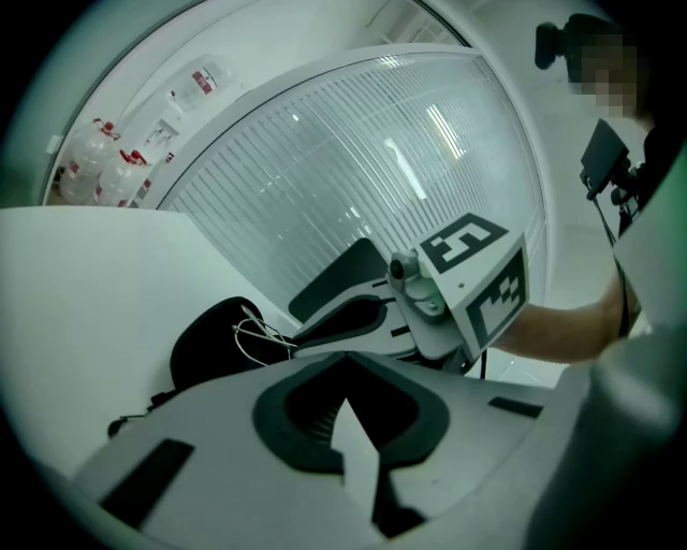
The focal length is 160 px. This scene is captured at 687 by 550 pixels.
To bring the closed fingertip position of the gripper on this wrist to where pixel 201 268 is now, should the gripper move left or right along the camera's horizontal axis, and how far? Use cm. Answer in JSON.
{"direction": "left", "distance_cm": 23.4}

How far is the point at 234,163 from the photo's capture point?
250 millimetres

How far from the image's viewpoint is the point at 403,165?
13.39 inches

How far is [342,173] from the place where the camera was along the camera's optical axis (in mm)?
311

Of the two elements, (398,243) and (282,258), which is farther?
(398,243)

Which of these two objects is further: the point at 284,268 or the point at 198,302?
the point at 284,268

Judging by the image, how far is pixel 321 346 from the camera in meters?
0.112

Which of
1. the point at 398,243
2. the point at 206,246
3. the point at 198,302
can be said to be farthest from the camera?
the point at 398,243

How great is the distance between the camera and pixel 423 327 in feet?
0.302

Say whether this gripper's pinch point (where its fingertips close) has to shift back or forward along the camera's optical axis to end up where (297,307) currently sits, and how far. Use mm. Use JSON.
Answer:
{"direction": "forward", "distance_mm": 207}

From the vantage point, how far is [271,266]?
318 millimetres

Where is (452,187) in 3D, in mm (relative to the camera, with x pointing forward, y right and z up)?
(395, 325, 259)

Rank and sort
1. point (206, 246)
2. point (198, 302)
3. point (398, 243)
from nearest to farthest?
point (198, 302) → point (206, 246) → point (398, 243)

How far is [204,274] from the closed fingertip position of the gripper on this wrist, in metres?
0.254

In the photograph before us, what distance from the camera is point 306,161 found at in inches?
11.29

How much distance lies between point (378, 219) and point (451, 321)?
12.35 inches

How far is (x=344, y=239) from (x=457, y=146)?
1.586 ft

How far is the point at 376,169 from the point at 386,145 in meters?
0.072

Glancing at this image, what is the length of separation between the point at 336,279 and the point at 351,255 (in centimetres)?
5.7

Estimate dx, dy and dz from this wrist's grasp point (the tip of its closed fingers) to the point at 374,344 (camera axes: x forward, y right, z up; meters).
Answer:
(-0.013, 0.012, 0.009)

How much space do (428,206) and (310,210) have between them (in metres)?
0.308

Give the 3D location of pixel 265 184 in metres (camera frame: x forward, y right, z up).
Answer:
(0.278, -0.152, 0.178)

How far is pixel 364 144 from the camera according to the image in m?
0.305

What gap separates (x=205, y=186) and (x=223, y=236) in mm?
114

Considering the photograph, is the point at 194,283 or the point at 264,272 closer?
the point at 194,283

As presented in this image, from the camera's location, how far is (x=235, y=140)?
236mm

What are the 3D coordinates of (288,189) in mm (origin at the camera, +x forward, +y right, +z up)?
(292, -108, 169)
